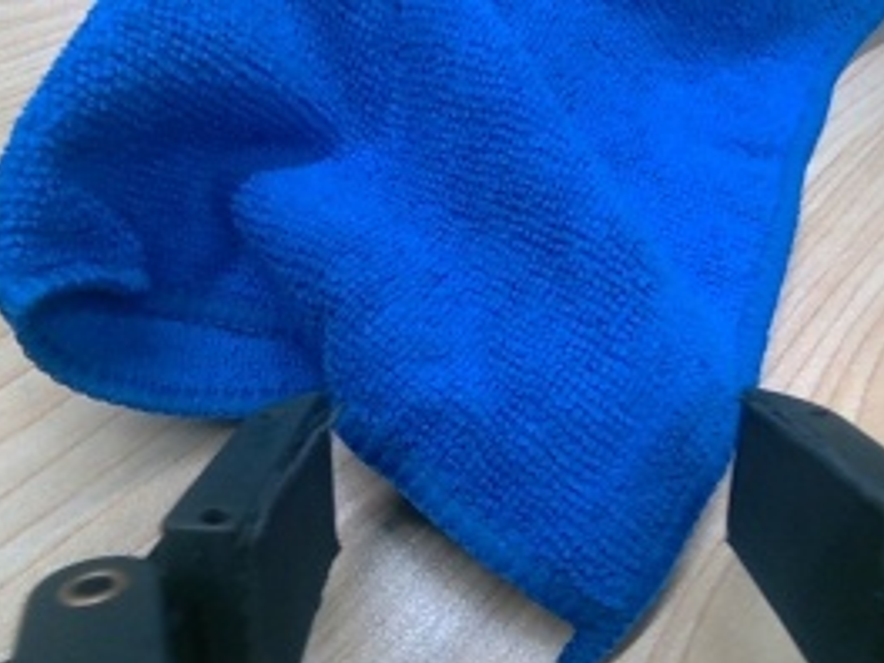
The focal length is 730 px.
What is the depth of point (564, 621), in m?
0.107
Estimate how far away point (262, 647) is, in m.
0.069
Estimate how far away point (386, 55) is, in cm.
12.5
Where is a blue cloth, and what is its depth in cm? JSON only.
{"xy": [537, 286], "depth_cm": 10.0}
